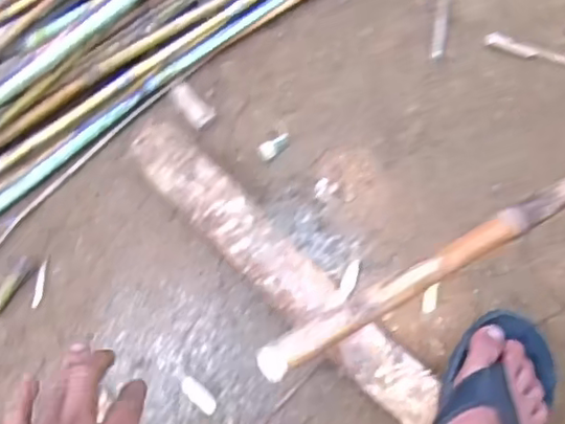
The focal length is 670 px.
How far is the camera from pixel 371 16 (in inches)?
36.78

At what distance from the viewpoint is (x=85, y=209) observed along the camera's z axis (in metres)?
0.802

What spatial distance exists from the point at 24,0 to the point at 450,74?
0.554 meters

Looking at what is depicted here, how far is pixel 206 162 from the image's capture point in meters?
0.783

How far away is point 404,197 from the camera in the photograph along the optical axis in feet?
2.787

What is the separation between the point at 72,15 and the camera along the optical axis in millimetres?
804

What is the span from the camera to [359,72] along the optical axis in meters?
0.901

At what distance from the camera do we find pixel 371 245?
0.828 meters

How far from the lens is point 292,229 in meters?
0.824

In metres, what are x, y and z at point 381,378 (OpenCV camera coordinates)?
(0.103, 0.176, 0.718)

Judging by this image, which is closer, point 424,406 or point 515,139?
point 424,406

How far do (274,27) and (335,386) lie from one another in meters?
0.483

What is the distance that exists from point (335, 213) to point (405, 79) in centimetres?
21.2

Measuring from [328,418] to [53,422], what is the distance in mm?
427

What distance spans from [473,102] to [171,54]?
399 mm

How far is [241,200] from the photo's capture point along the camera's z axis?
2.529ft

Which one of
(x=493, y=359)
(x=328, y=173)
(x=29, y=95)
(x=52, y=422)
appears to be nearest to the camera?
(x=52, y=422)

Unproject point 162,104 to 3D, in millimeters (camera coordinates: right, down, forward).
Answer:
(-160, -143, 883)

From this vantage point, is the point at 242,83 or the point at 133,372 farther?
the point at 242,83

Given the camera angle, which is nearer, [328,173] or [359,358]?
[359,358]

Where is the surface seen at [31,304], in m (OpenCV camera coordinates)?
(-0.294, 0.108, 0.755)

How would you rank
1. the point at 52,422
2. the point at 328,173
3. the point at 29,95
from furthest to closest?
the point at 328,173, the point at 29,95, the point at 52,422

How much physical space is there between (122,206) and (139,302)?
0.121 meters
